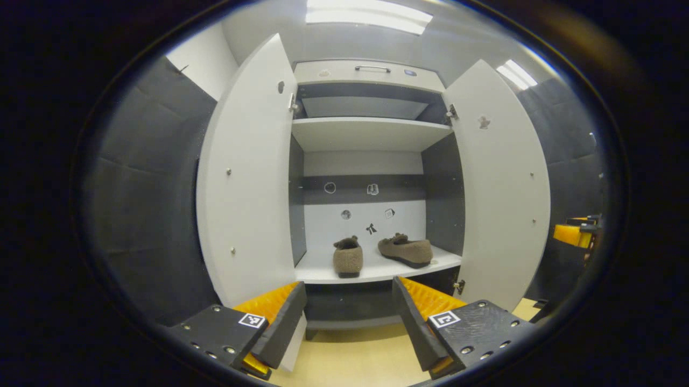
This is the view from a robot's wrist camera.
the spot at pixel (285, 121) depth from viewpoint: 35.7 centimetres.
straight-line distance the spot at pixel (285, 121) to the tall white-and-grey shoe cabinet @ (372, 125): 25.1 centimetres.
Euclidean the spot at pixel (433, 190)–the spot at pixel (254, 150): 63.4 centimetres.
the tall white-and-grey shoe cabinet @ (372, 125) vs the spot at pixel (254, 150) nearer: The spot at pixel (254, 150).
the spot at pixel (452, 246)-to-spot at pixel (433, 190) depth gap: 15.5 centimetres.
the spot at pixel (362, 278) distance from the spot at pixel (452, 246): 33.0 centimetres.
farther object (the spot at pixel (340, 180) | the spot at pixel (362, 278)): The spot at pixel (340, 180).
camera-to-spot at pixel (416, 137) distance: 53.6 centimetres.
